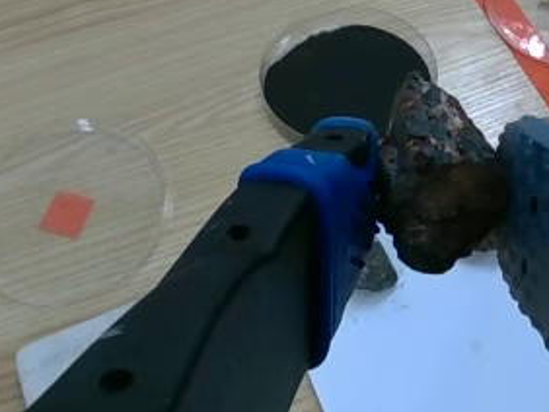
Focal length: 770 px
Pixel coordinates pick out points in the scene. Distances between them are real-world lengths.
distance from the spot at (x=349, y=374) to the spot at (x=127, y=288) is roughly 10 cm
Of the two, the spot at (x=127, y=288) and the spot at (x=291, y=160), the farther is the spot at (x=127, y=288).
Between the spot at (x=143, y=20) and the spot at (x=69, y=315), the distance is 16 cm.
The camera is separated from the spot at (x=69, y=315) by 33 cm.
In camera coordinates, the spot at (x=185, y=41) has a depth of 40 cm.
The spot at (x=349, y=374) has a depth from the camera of 31 cm.
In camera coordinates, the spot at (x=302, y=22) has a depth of 40 cm.
